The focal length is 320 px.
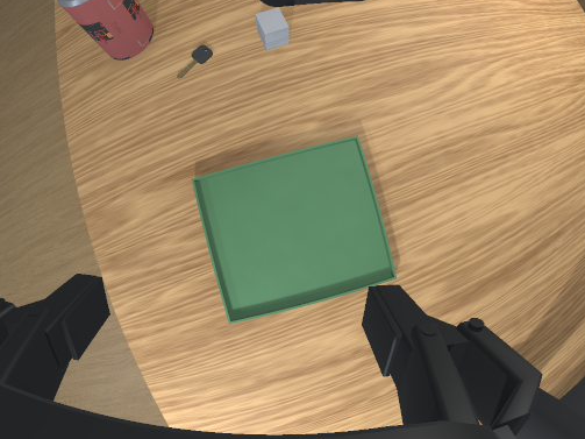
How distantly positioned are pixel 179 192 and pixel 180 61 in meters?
0.15

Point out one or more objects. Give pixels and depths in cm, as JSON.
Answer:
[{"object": "key", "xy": [197, 57], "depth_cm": 31.3}, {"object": "can", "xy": [106, 8], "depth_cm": 22.0}, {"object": "tray", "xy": [293, 229], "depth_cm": 31.0}, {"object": "block", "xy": [272, 28], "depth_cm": 28.6}]

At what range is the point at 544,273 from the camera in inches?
12.61

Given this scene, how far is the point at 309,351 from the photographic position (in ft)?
1.01

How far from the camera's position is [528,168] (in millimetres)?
324

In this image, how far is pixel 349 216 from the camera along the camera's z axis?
12.28 inches

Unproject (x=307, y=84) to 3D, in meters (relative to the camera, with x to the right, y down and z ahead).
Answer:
(0.017, -0.142, 0.319)

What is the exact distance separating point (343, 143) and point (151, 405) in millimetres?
1211

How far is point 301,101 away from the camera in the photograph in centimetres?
31.8

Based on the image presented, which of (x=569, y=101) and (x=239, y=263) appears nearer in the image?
(x=239, y=263)

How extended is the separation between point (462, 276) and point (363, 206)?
0.455ft

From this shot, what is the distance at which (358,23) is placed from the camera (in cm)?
32.4

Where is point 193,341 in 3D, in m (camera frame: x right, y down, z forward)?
(-0.100, 0.127, 0.305)

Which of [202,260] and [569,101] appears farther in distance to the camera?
[569,101]

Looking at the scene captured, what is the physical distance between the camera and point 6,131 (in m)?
1.03

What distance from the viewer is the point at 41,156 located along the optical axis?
1.03m

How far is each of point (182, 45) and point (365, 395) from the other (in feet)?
1.44
